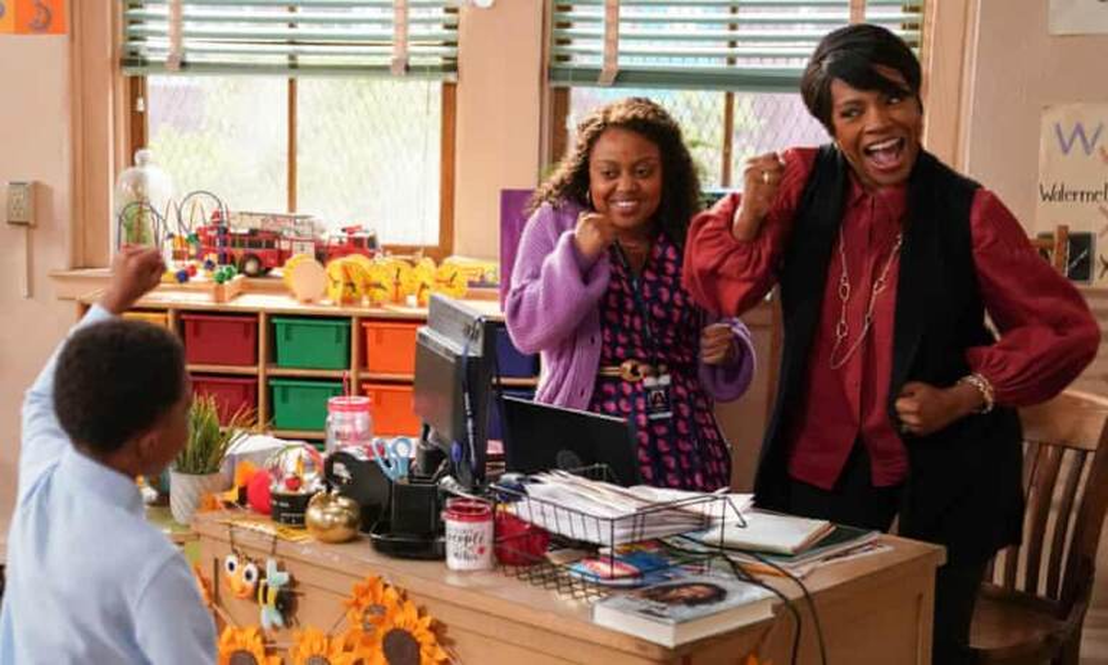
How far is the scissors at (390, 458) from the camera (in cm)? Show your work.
Edges: (371, 448), (415, 448)
Actual span parallel to the image plane ~ 7.5 cm
Span in the image = 415 - 371 = 44 px
Focal length ~ 1360 px
Depth = focal length * actual span / span in the image = 1360 * 7.5 / 44 = 231.8 cm
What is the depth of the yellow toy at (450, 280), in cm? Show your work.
Edges: (433, 282), (468, 282)
Actual span parallel to the image plane ~ 9.8 cm
Span in the image = 468 - 433 = 35 px
Depth = focal length * actual span / span in the image = 1360 * 9.8 / 35 = 380.8 cm
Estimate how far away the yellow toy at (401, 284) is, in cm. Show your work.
Edges: (401, 258), (401, 304)
Actual span parallel to the image plane ~ 13.0 cm
Span in the image = 304 - 258 = 46 px
Depth = focal length * actual span / span in the image = 1360 * 13.0 / 46 = 384.3 cm
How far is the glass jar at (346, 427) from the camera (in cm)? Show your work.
Edges: (348, 395), (348, 450)
Actual span parallel to the image plane ~ 10.1 cm
Span in the image = 450 - 395 = 55 px
Depth = focal length * actual span / span in the image = 1360 * 10.1 / 55 = 249.7 cm
